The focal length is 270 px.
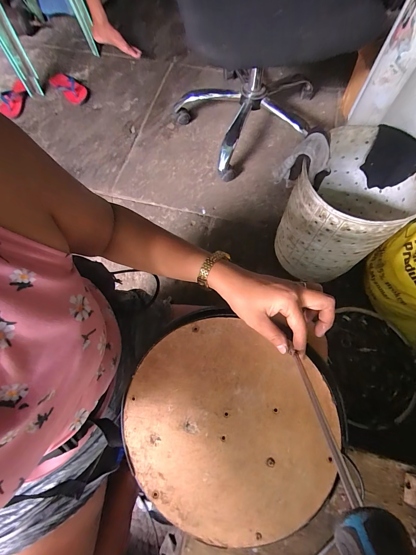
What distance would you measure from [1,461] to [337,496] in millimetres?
448

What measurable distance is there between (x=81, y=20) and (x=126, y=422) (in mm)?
1535

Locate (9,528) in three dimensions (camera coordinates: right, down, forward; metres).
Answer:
(-0.279, 0.353, 0.374)

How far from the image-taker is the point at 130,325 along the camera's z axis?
47.8 centimetres

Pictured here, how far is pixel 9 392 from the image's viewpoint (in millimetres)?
218

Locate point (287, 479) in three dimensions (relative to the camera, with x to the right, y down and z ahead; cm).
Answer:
(9.5, 24.0, 31.6)

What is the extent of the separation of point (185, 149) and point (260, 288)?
37.43 inches

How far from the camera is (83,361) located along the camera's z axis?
26.3 centimetres

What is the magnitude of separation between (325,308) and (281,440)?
169mm

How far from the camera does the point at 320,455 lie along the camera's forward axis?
313mm

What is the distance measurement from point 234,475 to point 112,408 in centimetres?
20.8

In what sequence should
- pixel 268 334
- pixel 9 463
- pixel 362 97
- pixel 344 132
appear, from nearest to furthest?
pixel 9 463 < pixel 268 334 < pixel 344 132 < pixel 362 97

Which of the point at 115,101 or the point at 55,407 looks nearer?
the point at 55,407

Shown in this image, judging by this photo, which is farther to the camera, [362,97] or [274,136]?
[274,136]

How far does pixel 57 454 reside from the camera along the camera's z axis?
34.1 cm

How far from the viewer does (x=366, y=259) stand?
79.4 centimetres

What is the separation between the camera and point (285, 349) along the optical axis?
32.4 cm

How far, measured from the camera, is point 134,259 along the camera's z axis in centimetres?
39.3

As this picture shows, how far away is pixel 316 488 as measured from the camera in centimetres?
30.7

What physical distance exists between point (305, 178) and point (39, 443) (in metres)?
0.60

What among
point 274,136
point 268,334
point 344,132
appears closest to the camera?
point 268,334

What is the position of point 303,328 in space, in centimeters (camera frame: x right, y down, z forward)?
(11.2, 5.9, 31.0)

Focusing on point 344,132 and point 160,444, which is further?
point 344,132
